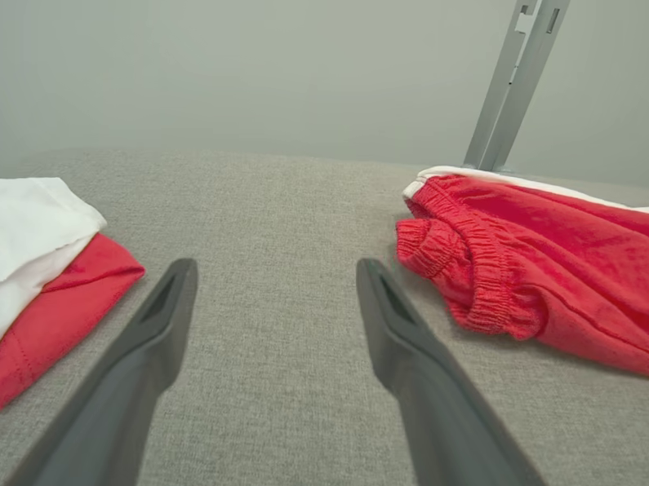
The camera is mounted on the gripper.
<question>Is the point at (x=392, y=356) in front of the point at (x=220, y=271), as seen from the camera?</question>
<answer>Yes</answer>
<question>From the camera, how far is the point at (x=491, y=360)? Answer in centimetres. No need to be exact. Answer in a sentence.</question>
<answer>The camera sees the point at (x=491, y=360) at a depth of 22 centimetres.</answer>
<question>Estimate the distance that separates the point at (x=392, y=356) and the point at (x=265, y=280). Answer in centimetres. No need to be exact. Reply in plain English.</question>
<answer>Straight-line distance, the point at (x=392, y=356) to the point at (x=265, y=280): 17 centimetres.</answer>
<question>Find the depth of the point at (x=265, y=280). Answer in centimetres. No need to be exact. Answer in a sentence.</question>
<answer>The camera is separated from the point at (x=265, y=280) by 25 centimetres.</answer>
